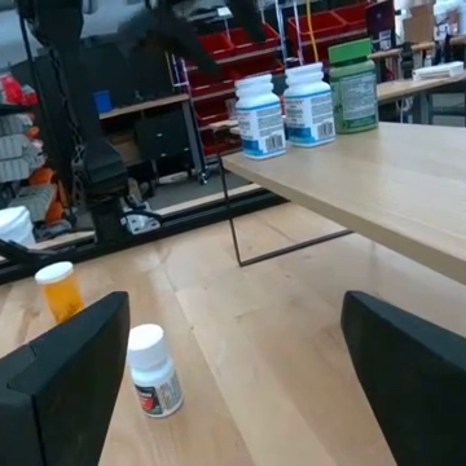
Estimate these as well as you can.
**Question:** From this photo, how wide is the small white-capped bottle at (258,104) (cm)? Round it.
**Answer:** 4cm.

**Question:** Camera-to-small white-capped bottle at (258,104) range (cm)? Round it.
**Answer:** 42cm.

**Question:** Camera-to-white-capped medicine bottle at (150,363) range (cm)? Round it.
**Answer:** 31cm.

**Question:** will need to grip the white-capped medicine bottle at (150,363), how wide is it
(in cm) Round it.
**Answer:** 3cm.

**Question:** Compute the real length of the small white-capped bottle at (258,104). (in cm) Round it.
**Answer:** 8cm.

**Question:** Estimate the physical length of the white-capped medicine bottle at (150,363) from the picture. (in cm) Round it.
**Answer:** 7cm.

